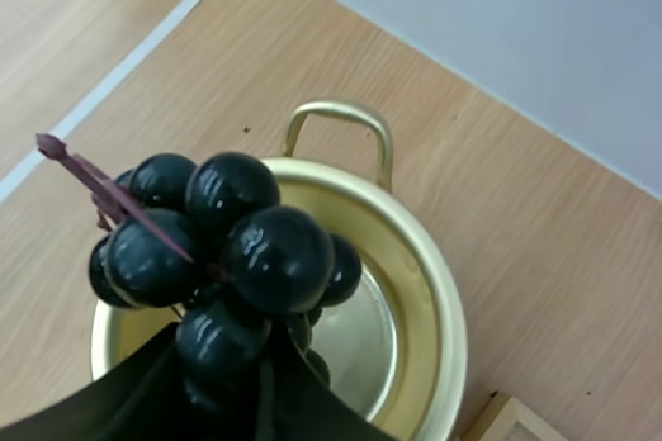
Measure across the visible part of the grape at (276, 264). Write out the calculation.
Actual span ≈ 2.2 cm
Edges: (247, 300), (313, 220)
Span in the image = √((313 − 247)² + (300 − 220)²) = 104 px
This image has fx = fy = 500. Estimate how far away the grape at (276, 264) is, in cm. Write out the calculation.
Distance from the camera = focal length × actual span ÷ span in the image = 500 × 2.2 ÷ 104 = 10.6 cm
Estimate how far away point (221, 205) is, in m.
0.107
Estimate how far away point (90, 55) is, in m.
0.364
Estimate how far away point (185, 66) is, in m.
0.350
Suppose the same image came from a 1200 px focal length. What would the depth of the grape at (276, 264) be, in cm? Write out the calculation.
Distance from the camera = focal length × actual span ÷ span in the image = 1200 × 2.2 ÷ 104 = 25.4 cm
